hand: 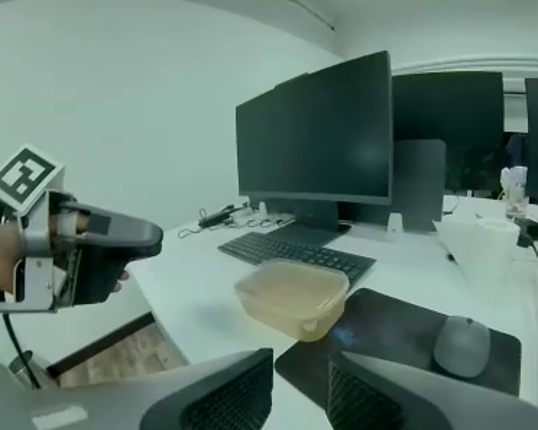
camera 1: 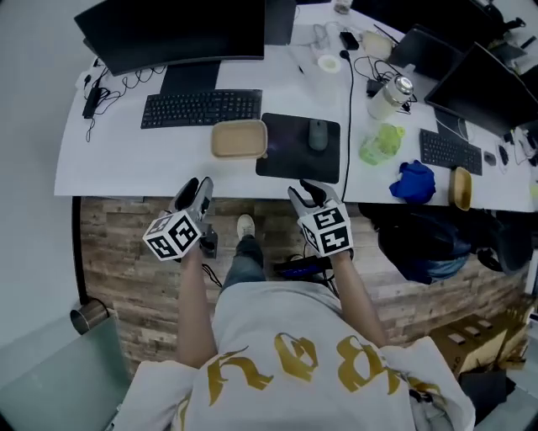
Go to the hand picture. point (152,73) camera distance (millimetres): 1480
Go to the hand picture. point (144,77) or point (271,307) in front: point (271,307)
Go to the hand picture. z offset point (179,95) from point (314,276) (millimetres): 1297
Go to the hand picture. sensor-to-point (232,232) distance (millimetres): 789
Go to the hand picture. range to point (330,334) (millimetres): 250
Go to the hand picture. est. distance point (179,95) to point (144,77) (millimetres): 301
